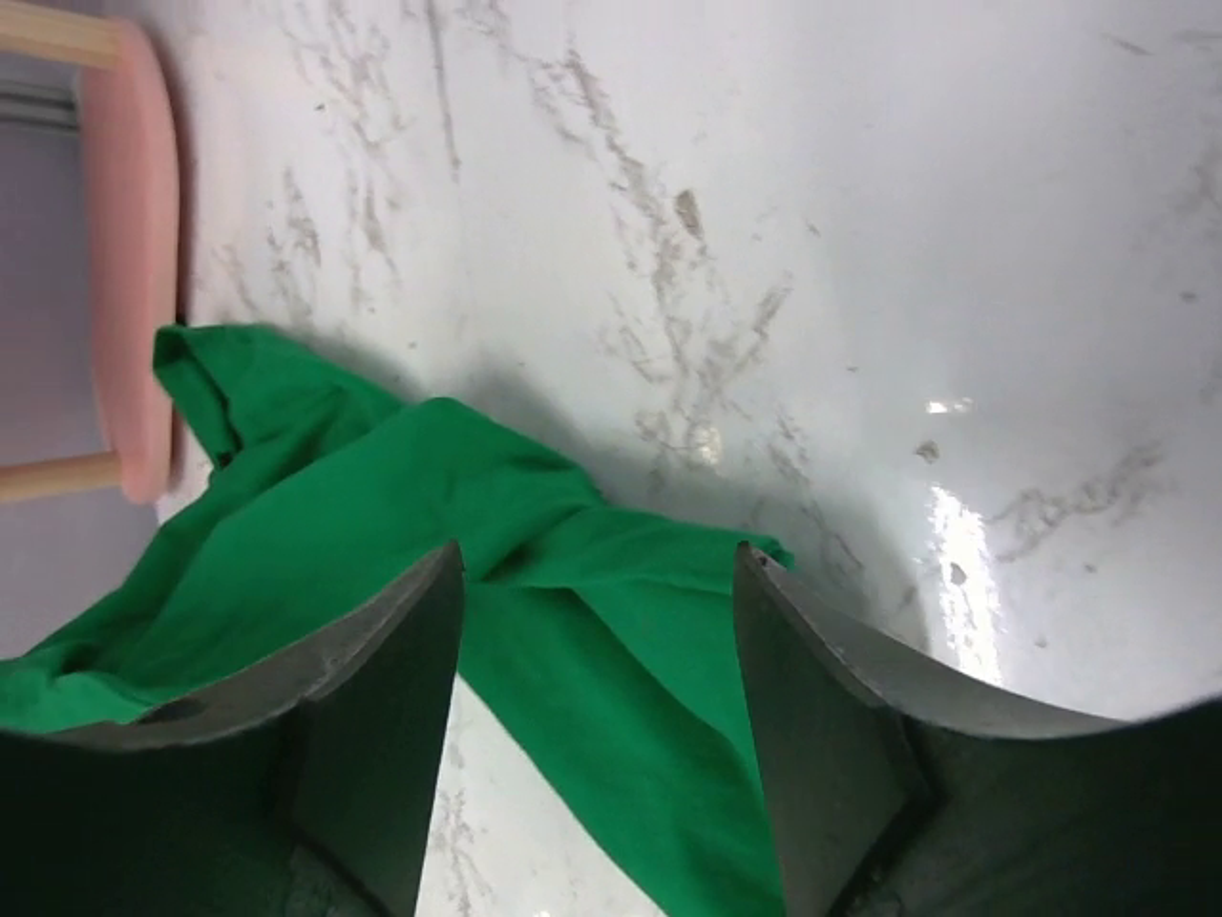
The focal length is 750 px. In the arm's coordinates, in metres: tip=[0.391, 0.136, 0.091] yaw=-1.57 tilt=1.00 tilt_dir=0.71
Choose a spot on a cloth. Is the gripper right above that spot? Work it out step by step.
Cloth: at (600, 658)
Where the gripper would land: (805, 500)
Offset right in the picture ≈ -0.054 m
Offset up in the picture ≈ -0.055 m
Picture right, in the arm's axes = (cos(yaw), sin(yaw)) = (cos(-1.57), sin(-1.57)) = (0.001, -1.000)
Picture up, in the arm's axes = (-sin(yaw), cos(yaw)) = (1.000, 0.001)
Move = offset right × picture right + offset up × picture up = -0.054 × (0.001, -1.000) + (-0.055) × (1.000, 0.001) = (-0.055, 0.054) m
Goal = tip + move = (0.391, 0.136) + (-0.055, 0.054) = (0.336, 0.190) m
Distance to move = √((-0.055)² + 0.054²) = 0.077 m
Lined up (within 0.02 m)? 0.077 ≥ 0.02, so no
